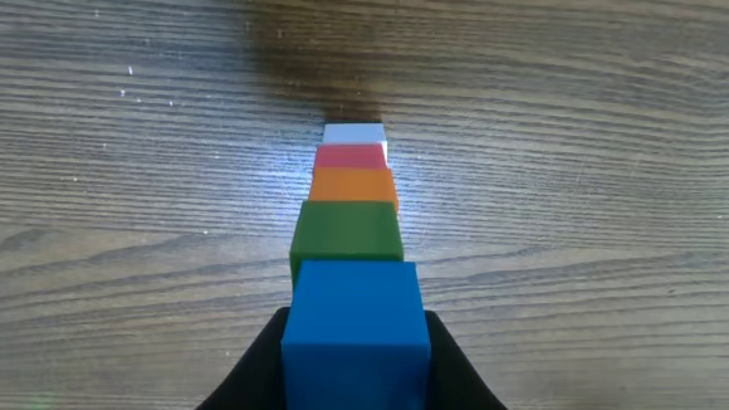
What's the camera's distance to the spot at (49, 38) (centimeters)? Around 16.4 centimeters.
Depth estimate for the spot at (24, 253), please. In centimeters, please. Around 20.6 centimeters.
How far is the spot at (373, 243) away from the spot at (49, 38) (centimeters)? Around 16.4 centimeters.
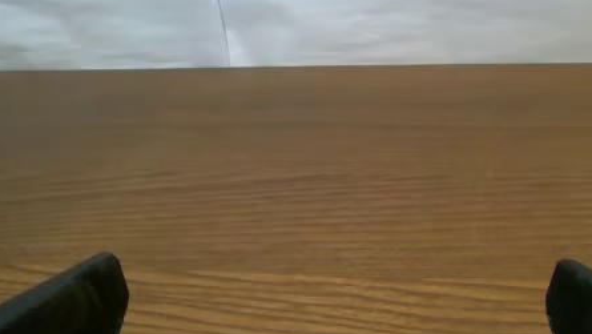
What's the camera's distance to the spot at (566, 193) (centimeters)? Around 36.0 centimeters.
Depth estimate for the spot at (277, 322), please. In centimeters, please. Around 29.3 centimeters.
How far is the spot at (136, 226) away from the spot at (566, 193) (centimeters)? Around 37.4 centimeters.
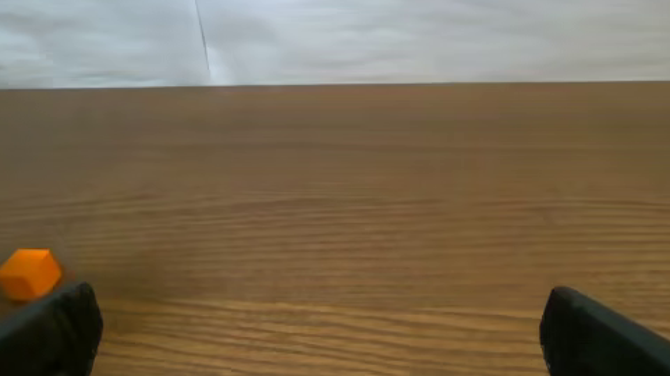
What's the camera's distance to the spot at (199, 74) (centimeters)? Around 63.7 centimeters.
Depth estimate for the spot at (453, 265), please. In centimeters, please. Around 34.7 centimeters.
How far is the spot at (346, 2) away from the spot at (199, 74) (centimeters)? Around 23.1 centimeters.
